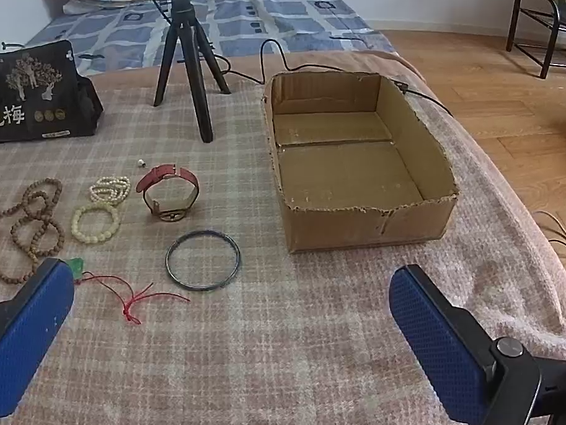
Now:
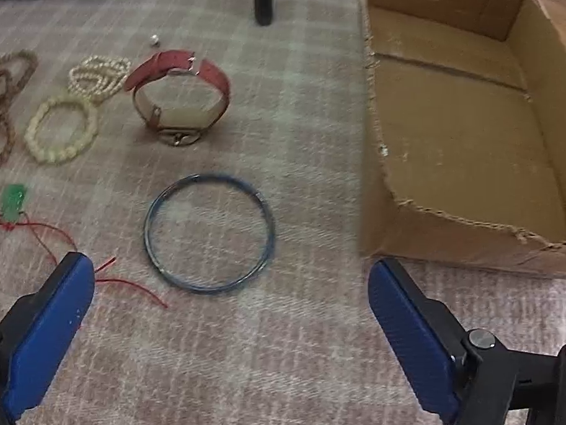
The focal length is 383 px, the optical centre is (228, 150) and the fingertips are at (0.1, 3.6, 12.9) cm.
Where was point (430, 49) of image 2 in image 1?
[319, 133]
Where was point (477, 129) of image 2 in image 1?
[354, 174]
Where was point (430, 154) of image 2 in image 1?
[323, 195]
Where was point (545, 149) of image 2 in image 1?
[407, 172]
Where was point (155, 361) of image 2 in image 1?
[189, 330]
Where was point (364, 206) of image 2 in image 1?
[285, 228]
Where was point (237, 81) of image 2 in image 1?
[200, 179]
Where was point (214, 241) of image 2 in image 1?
[207, 264]
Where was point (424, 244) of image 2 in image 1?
[318, 235]
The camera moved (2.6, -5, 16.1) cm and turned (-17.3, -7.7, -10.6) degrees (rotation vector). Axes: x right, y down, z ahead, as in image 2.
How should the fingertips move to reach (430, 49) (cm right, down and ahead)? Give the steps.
Match in image 1: (319, 133)
Lens distortion: too large to triangulate
Depth by eye ≈ 27.8 cm
Right of the camera ≈ 16.8 cm
Down from the camera ≈ -8.3 cm
From the fingertips = (right, down, depth) − fingertips = (16.8, -8.3, 27.8) − (0.1, 3.6, 12.9) = (16.7, -11.9, 14.9) cm
Is that point where the fingertips would close? no
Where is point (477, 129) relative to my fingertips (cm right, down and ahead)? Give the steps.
Match in image 1: (354, 174)
Lens distortion: too large to triangulate
Depth by eye ≈ 22.9 cm
Right of the camera ≈ 17.7 cm
Down from the camera ≈ -1.4 cm
From the fingertips = (right, down, depth) − fingertips = (17.7, -1.4, 22.9) − (0.1, 3.6, 12.9) = (17.6, -5.0, 10.0) cm
Is that point where the fingertips would close? no
